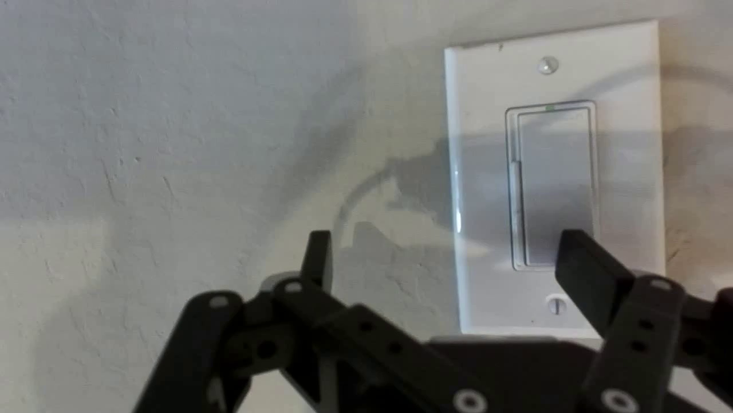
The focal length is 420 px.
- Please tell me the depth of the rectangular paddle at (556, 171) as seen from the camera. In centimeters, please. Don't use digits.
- seventeen centimetres
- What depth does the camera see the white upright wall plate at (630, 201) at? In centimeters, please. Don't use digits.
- sixteen centimetres
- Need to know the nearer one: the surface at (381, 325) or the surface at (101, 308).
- the surface at (381, 325)
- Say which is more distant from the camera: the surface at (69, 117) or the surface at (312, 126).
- the surface at (69, 117)
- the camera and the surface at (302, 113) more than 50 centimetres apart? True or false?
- false
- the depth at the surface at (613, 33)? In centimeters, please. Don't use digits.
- sixteen centimetres
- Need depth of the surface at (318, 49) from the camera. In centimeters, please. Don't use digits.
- twenty centimetres
